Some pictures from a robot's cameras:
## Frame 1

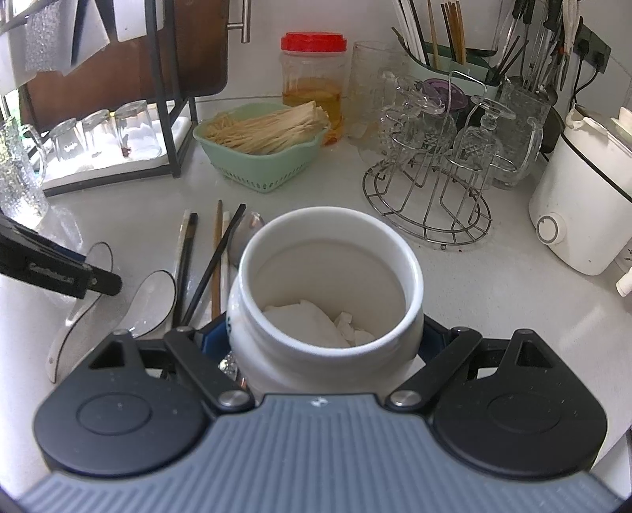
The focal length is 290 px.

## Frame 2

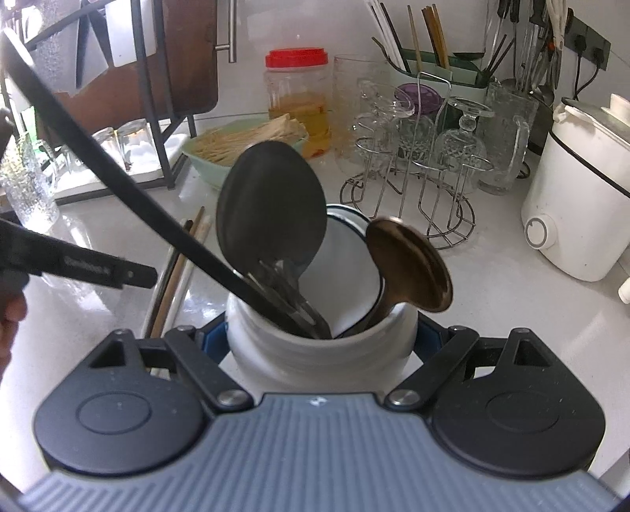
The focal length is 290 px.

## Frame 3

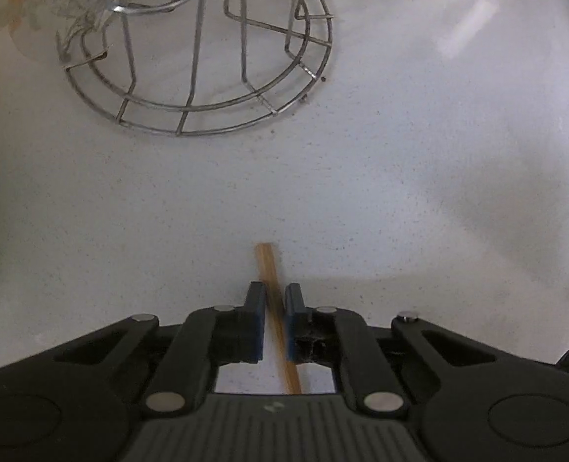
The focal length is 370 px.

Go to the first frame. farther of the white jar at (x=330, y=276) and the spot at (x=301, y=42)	spot at (x=301, y=42)
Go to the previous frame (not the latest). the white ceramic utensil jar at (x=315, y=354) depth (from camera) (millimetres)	83
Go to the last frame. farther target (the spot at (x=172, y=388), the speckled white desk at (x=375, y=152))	speckled white desk at (x=375, y=152)
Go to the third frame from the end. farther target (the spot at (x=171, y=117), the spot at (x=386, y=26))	spot at (x=386, y=26)
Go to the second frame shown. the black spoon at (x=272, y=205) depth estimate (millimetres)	88
